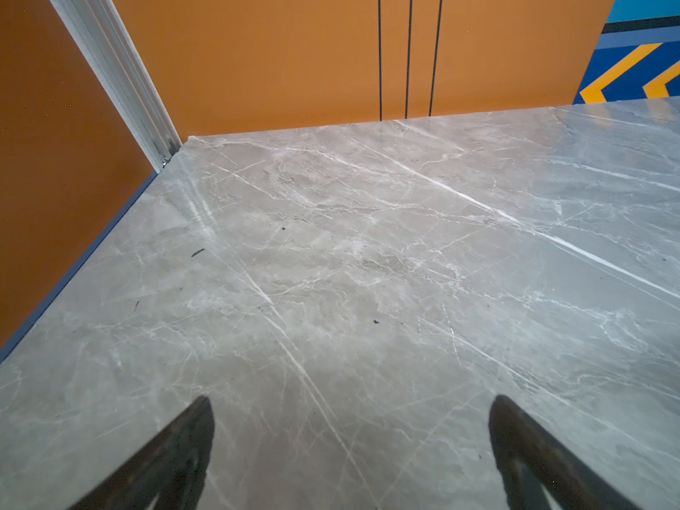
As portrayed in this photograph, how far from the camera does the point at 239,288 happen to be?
23.3cm

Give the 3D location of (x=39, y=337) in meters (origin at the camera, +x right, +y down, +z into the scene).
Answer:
(-0.225, 0.058, 0.226)

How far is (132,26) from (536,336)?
53.9cm

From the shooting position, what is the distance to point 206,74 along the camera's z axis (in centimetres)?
40.3

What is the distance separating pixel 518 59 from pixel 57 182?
0.571 m

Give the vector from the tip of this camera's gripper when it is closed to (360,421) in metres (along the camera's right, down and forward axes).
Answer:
(0.008, 0.036, 0.064)

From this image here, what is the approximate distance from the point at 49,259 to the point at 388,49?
451 millimetres

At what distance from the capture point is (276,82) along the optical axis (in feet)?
1.325

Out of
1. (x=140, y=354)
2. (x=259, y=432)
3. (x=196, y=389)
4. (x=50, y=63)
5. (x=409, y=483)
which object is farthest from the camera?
(x=50, y=63)

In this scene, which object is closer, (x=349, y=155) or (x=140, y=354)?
(x=140, y=354)

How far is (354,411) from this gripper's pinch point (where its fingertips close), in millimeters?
75

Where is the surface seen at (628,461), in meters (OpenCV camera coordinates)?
(0.137, 0.092, 0.131)

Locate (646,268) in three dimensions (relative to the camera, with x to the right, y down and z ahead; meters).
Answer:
(0.221, 0.009, 0.196)

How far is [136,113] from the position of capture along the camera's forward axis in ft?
1.359

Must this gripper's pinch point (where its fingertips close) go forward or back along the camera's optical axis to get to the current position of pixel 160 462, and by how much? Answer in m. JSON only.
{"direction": "back", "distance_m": 0.023}

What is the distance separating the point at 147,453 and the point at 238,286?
16.6 cm

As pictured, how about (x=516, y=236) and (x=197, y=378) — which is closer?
(x=197, y=378)

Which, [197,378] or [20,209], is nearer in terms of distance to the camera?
[197,378]

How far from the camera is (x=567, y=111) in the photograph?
36.0 centimetres

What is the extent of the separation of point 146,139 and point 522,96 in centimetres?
55.3

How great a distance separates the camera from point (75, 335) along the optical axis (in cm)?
22.2

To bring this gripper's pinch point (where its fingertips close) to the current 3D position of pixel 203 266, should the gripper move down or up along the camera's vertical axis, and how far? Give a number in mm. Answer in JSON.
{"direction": "up", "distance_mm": 40}

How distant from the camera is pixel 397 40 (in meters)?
0.361

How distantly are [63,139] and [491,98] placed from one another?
538 millimetres

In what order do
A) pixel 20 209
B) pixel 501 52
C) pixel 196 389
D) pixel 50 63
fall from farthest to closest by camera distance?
pixel 501 52
pixel 50 63
pixel 20 209
pixel 196 389

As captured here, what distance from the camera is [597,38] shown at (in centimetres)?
34.4

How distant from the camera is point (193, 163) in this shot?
379 mm
